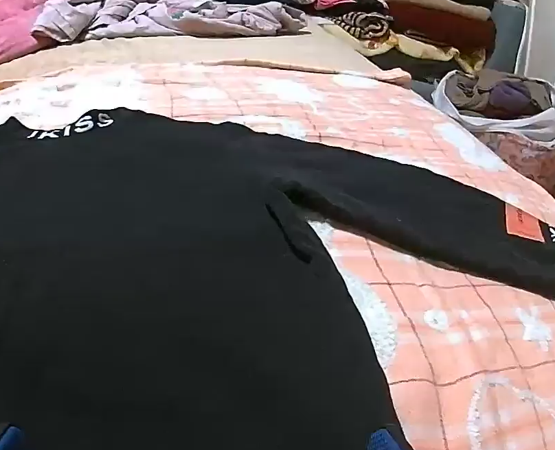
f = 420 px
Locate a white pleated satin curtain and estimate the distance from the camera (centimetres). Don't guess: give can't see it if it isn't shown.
can't see it

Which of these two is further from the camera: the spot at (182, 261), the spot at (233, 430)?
the spot at (182, 261)

